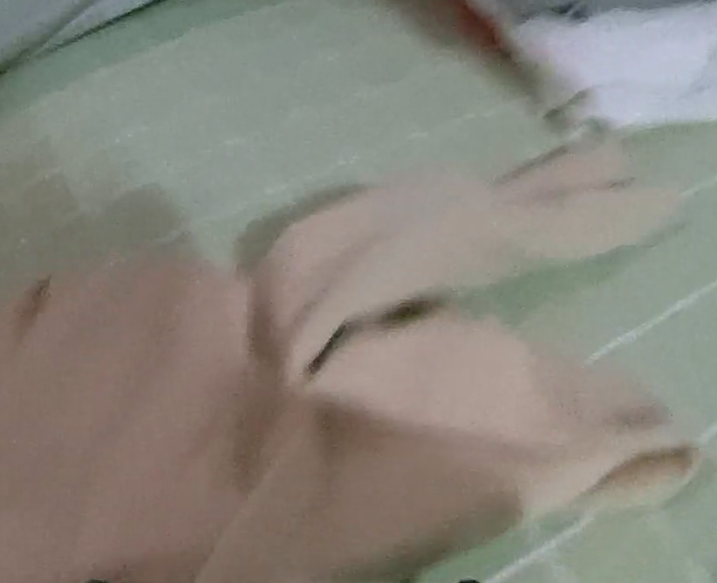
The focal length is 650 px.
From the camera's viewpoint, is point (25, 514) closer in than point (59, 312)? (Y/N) Y
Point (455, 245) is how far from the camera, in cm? 25.2 cm
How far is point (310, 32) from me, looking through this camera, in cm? 39.1 cm
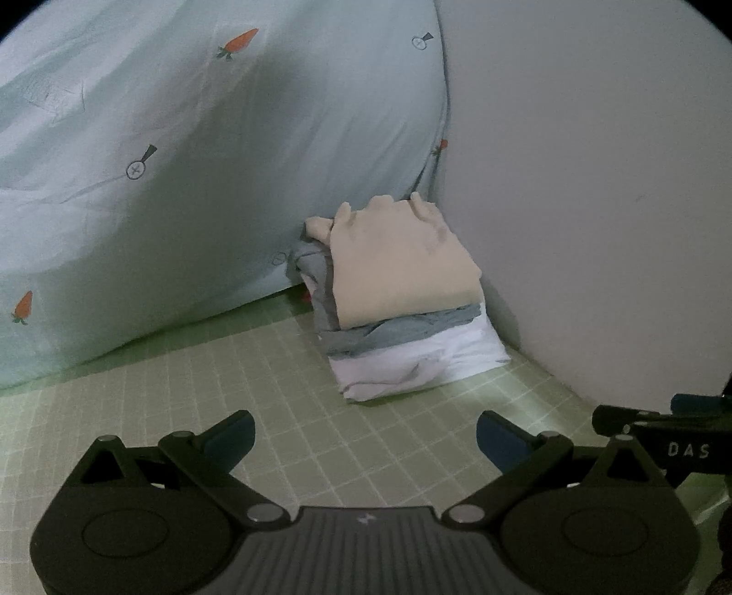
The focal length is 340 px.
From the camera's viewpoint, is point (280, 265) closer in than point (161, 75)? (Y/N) N
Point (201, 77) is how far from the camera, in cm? 33.0 cm
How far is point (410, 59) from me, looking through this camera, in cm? 44.5 cm
